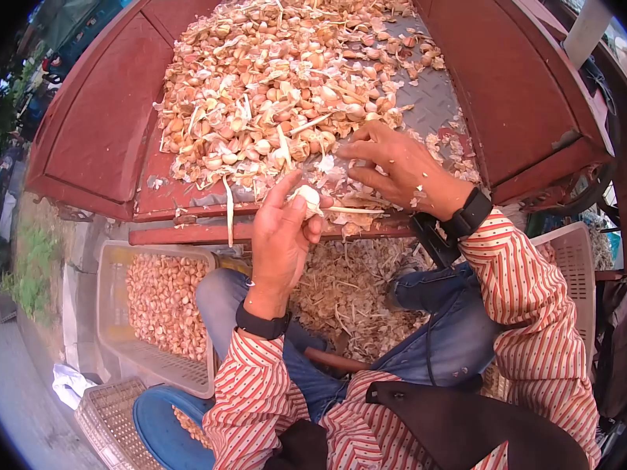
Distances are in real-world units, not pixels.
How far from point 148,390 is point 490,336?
79.9cm

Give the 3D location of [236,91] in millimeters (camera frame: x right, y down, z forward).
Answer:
(-147, -269, 376)

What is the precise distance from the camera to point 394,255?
66.1 cm

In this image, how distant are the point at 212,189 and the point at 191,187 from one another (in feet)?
0.146

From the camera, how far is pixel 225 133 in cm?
34.7

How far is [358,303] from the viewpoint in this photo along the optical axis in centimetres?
63.1

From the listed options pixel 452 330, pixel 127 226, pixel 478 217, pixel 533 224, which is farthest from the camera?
pixel 127 226

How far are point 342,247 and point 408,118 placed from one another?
394 millimetres

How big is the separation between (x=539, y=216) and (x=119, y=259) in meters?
1.638

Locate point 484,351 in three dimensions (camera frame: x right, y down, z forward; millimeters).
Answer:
(239, 163, 245)

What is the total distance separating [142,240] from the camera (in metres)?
0.360

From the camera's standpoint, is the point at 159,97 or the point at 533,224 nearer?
the point at 159,97

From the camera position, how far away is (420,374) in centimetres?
29.0

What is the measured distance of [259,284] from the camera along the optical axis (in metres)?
0.246

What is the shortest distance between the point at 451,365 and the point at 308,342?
0.395 m

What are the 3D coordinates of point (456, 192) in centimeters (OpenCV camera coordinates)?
(13.8, -4.3, 20.2)

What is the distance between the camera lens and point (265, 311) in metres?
0.250

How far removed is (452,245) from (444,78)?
1.186 ft

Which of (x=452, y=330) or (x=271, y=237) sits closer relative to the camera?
(x=271, y=237)

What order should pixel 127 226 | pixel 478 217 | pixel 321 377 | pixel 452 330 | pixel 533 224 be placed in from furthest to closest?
pixel 127 226, pixel 533 224, pixel 321 377, pixel 452 330, pixel 478 217

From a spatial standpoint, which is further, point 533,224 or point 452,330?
point 533,224

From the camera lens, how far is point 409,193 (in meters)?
0.219

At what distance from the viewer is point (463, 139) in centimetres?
32.2
